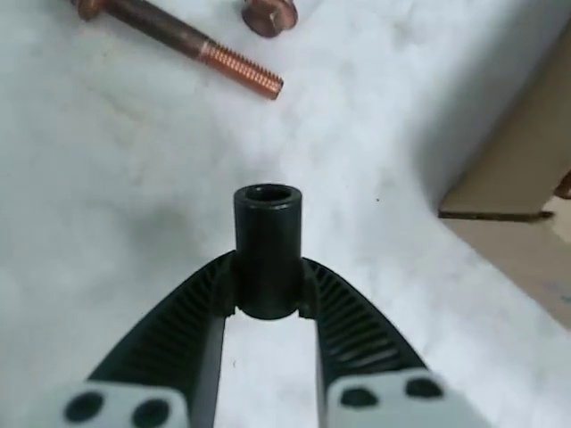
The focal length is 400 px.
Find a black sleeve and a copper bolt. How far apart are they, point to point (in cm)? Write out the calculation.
Black sleeve: pixel (268, 232), depth ≈ 11.3 cm
Copper bolt: pixel (179, 45), depth ≈ 13.1 cm
Gap in the image plane ≈ 6.7 cm
Depth gap = 13.1 − 11.3 = 1.8 cm
Straight-line distance = √(gap in the image plane² + depth gap²) = √(6.7² + 1.8²) = 6.9 cm
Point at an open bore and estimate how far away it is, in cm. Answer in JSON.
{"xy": [268, 195], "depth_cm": 12.5}
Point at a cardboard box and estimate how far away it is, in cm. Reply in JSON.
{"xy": [526, 215], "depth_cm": 11.3}
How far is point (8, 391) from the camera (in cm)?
12.8
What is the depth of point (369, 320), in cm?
10.0
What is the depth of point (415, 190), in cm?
15.3
